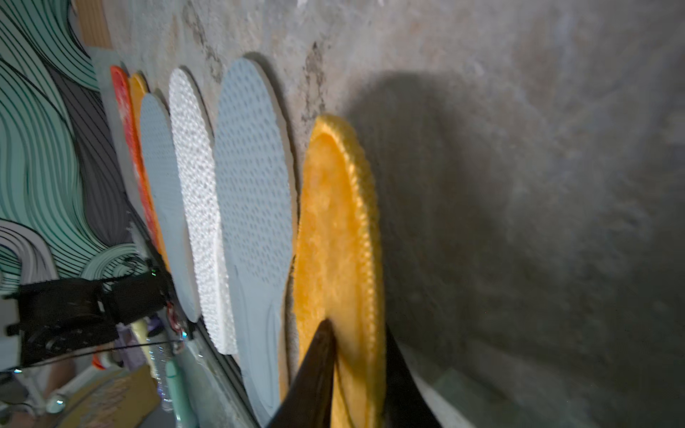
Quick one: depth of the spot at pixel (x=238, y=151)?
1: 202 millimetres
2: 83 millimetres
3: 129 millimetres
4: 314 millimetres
3

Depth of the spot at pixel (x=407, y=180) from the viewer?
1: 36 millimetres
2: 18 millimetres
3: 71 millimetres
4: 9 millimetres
3

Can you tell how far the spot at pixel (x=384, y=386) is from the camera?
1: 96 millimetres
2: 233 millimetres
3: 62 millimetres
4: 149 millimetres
3

